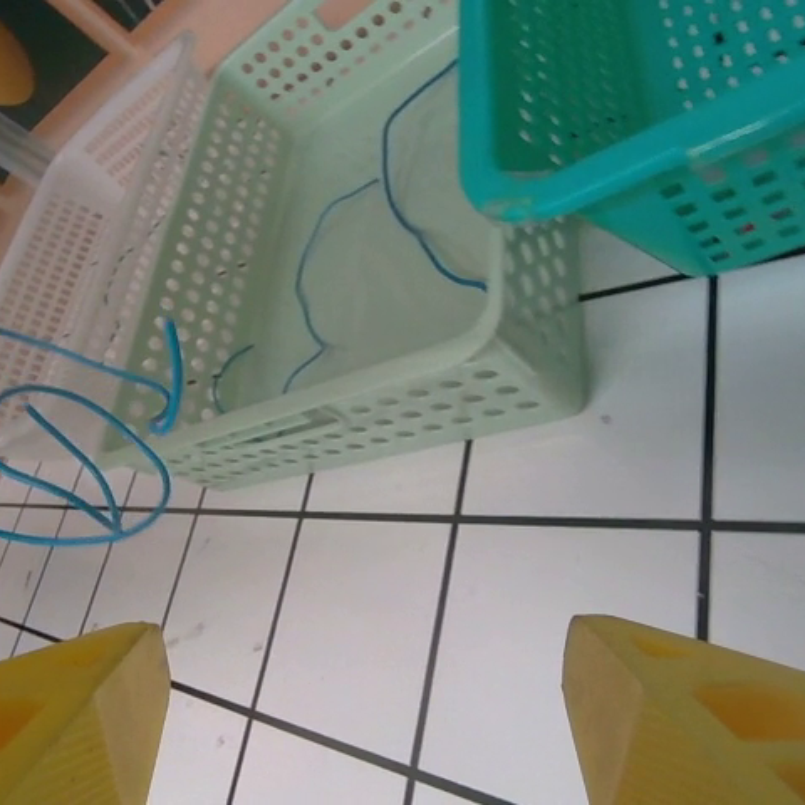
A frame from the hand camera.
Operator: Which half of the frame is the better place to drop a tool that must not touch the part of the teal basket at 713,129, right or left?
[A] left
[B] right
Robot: A
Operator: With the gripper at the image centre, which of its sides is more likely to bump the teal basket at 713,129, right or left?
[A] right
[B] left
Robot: A
